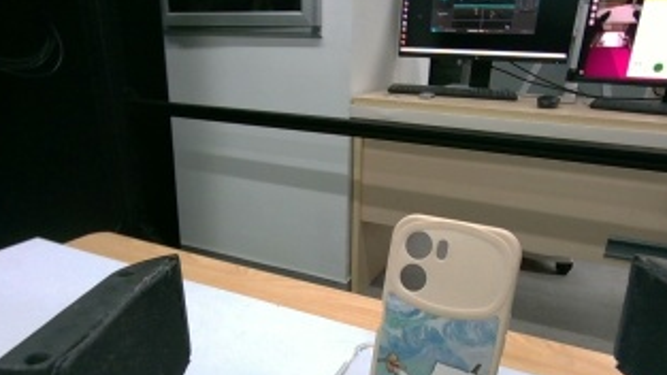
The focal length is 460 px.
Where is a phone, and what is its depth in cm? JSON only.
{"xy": [452, 269], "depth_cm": 28.6}
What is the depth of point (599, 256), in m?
1.366
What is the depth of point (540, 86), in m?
2.091
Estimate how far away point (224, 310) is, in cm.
49.8
